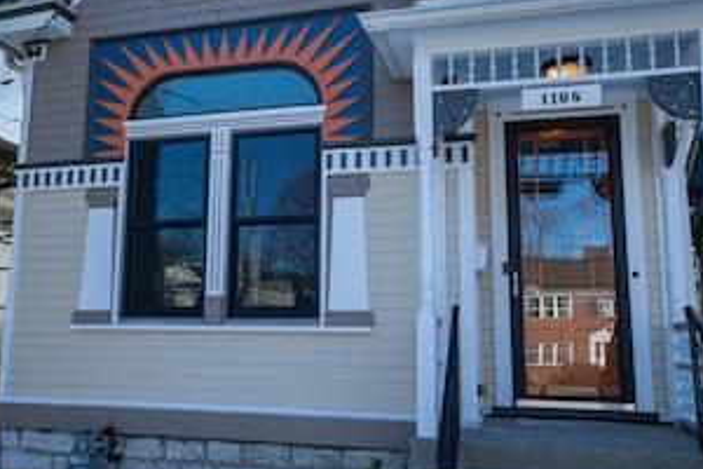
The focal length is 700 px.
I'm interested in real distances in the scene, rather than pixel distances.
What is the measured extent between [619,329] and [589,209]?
0.99 meters

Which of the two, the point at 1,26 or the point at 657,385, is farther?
the point at 1,26

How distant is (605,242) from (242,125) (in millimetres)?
3284

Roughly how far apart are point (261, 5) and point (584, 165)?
3.23m

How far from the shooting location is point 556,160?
598 centimetres

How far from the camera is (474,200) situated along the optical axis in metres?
5.80

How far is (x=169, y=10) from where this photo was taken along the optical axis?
6.75 m

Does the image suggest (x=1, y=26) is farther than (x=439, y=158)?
Yes

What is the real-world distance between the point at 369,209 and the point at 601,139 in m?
2.01

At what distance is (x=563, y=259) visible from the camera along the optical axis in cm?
582

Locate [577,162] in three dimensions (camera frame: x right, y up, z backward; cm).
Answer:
(188, 60, -595)

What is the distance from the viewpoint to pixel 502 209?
5.90 meters

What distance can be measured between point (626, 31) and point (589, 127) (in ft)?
3.52

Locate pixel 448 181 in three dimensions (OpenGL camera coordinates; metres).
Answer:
(0.79, 0.44, -5.83)

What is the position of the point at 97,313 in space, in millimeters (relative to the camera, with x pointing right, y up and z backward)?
(-2357, -722, -6347)

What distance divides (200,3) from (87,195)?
215cm

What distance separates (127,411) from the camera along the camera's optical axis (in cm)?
611

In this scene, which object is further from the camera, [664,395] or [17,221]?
[17,221]

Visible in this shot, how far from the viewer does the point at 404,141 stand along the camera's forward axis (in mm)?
5901

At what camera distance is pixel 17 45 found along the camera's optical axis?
7.15 meters

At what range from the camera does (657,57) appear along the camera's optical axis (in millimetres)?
5005
